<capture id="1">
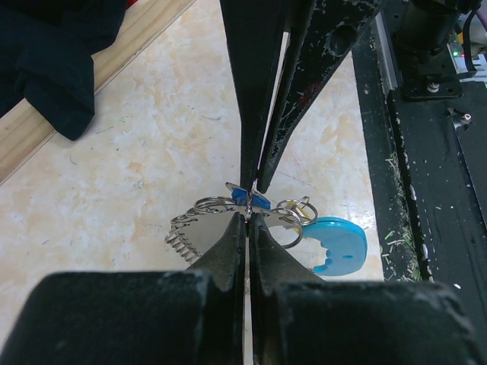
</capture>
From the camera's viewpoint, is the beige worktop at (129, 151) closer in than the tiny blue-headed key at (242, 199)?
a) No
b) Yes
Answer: a
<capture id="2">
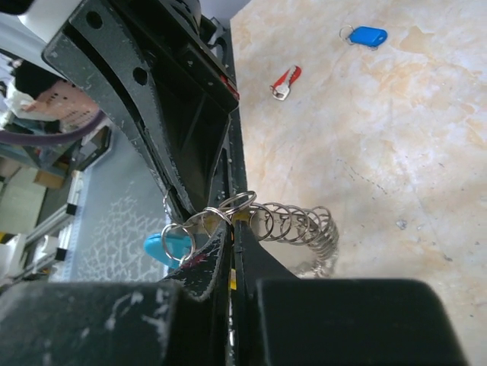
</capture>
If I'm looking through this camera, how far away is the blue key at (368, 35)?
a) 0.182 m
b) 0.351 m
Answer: b
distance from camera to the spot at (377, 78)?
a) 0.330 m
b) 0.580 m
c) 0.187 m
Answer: a
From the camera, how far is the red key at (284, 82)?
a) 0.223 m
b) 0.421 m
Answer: b
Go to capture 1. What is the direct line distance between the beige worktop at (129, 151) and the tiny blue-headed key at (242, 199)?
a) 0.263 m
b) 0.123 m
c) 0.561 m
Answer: a
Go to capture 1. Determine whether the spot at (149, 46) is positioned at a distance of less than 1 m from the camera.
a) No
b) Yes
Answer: b
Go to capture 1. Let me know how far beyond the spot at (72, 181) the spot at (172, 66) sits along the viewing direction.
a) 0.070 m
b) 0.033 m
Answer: a
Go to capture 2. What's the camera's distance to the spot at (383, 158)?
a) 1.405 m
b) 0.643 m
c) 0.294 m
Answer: c
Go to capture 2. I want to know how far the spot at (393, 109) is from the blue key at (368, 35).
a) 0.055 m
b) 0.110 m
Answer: b
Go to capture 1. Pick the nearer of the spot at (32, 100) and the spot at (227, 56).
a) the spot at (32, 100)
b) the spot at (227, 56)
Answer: a
